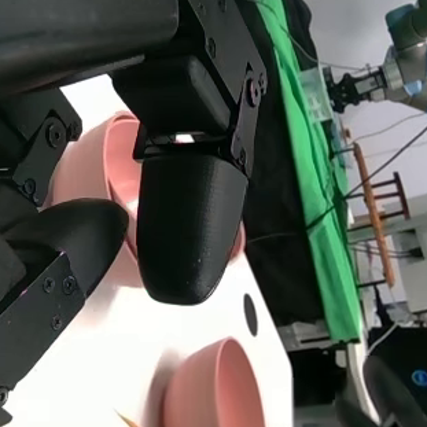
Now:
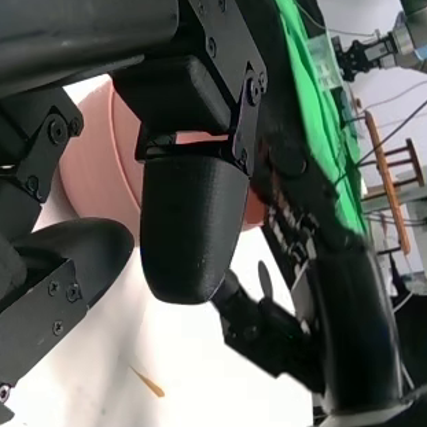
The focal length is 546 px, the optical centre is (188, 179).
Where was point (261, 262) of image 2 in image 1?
[247, 296]
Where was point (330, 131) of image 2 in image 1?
[319, 162]
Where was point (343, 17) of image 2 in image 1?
[335, 50]
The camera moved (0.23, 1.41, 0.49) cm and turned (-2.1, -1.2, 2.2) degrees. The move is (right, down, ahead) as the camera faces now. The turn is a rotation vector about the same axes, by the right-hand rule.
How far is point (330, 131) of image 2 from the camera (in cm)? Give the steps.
In image 1: (319, 162)
Lens distortion: small
Corrected for the turn = (319, 162) rotated by (2.1, 1.2, -2.2) degrees = (330, 137)
Parallax in y = 137 - 131 = 6 px, too small to triangulate
Depth ≈ 116.7 cm
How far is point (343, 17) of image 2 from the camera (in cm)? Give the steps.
In image 1: (335, 50)
Lens distortion: small
Corrected for the turn = (335, 50) rotated by (2.1, 1.2, -2.2) degrees = (343, 22)
Parallax in y = 22 - 17 = 5 px, too small to triangulate
Depth ≈ 211.2 cm
